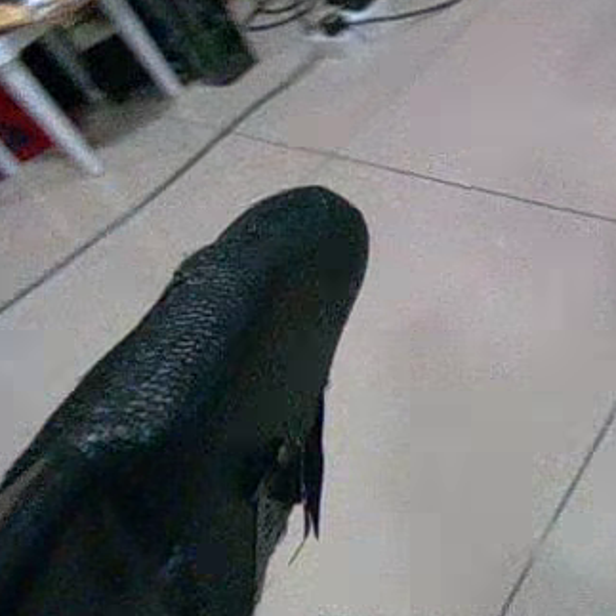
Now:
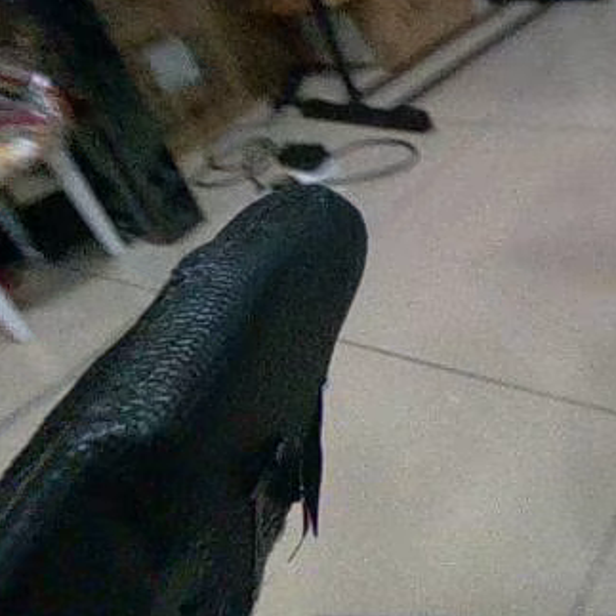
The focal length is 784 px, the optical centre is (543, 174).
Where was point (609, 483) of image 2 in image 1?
out of view
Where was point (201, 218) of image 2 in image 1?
[253, 61]
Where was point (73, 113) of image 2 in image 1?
out of view
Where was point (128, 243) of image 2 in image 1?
[185, 84]
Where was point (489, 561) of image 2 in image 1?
[533, 365]
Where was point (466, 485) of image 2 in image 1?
[512, 299]
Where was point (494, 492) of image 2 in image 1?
[539, 306]
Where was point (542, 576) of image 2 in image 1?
[584, 379]
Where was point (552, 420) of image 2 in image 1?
[596, 240]
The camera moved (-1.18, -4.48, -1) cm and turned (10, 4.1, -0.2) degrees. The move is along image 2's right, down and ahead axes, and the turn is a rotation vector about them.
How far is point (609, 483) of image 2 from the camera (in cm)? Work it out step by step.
In image 1: out of view, so can't triangulate
Depth ≈ 74.6 cm
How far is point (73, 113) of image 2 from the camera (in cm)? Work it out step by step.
In image 1: out of view, so can't triangulate
Depth ≈ 118.3 cm
